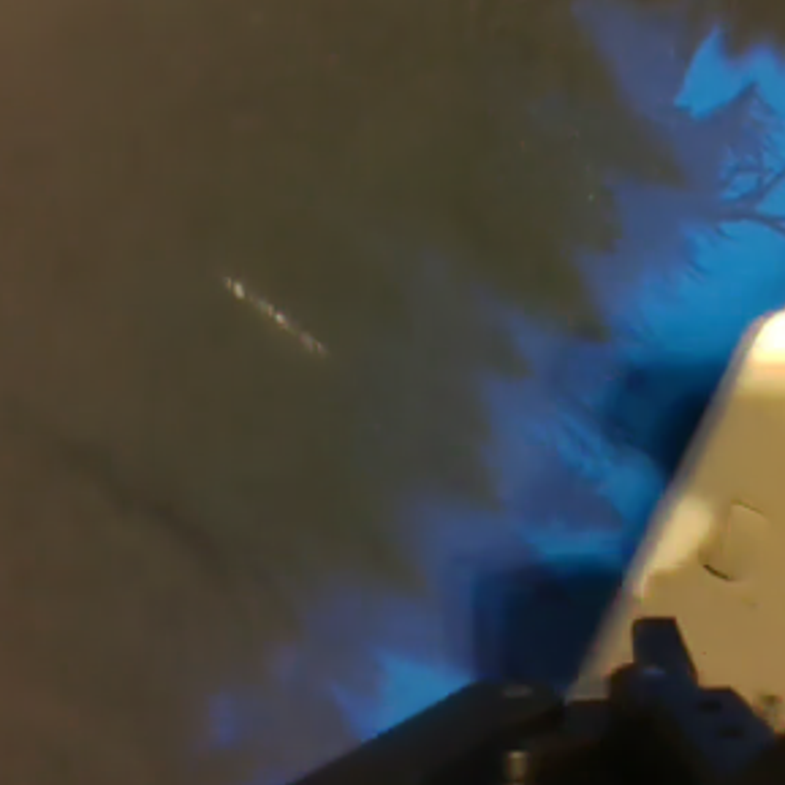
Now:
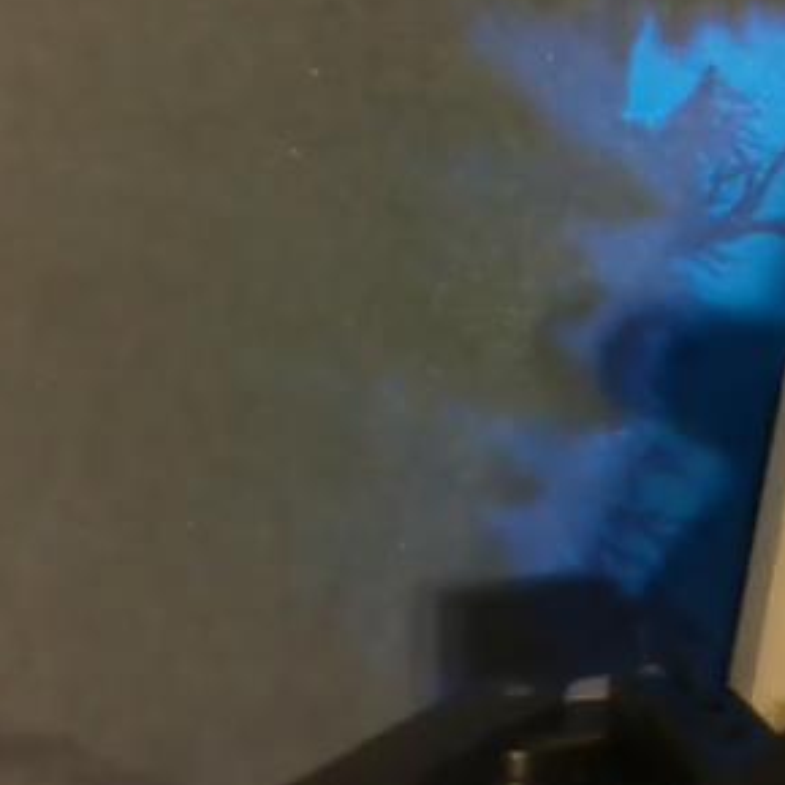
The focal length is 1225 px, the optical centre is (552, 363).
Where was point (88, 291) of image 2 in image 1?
[222, 118]
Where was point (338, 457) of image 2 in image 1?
[378, 302]
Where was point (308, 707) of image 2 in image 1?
[302, 488]
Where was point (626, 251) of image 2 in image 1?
[647, 206]
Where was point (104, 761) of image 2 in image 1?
[134, 483]
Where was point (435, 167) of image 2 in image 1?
[517, 98]
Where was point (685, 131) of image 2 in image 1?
[720, 126]
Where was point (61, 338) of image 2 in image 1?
[191, 147]
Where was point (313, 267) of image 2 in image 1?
[401, 149]
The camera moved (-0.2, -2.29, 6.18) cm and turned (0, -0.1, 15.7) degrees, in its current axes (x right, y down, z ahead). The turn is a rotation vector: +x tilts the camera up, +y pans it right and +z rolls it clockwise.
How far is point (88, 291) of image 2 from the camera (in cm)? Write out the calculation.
In image 1: (222, 118)
Lens distortion: small
Without the rotation = (222, 118) rotated by (0, 0.1, -15.7) degrees = (170, 216)
Disparity in x = 170 - 88 = 82 px
Pixels from centre = 170 - 552 = -382 px
Depth = (focal length × move right - pixels from centre × move ahead) / disparity = (1225 × (-0.2) - (-382) × 6.18) / 82 = (-245 - (-2360.76)) / 82 = 2115.76 / 82 = 25.8 cm
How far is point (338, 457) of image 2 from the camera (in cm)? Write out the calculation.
In image 1: (378, 302)
Lens distortion: small
Without the rotation = (378, 302) rotated by (0, 0.1, -15.7) degrees = (370, 351)
Disparity in y = 351 - 457 = -106 px
Pixels from centre = 351 - 363 = -12 px
Depth = (focal length × move down - pixels from centre × move ahead) / disparity = (1225 × (-2.29) - (-12) × 6.18) / (-106) = (-2805.25 - (-74.16)) / (-106) = -2731.09 / (-106) = 25.8 cm
